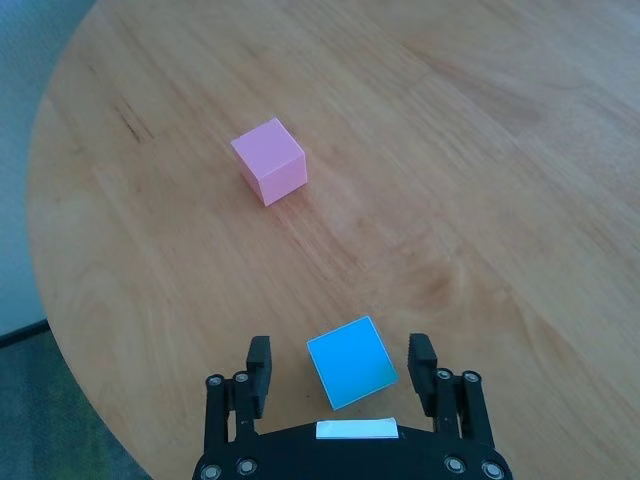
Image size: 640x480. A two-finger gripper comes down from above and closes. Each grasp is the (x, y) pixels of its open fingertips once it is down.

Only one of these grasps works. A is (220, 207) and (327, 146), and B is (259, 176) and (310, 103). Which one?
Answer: A

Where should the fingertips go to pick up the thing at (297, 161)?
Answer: [[233, 194], [309, 151]]

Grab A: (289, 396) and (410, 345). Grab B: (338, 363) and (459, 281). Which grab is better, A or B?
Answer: A

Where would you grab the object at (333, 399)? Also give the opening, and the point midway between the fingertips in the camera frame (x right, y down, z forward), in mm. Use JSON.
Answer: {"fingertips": [[298, 390], [399, 344]], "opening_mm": 53, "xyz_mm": [16, 59, 187]}

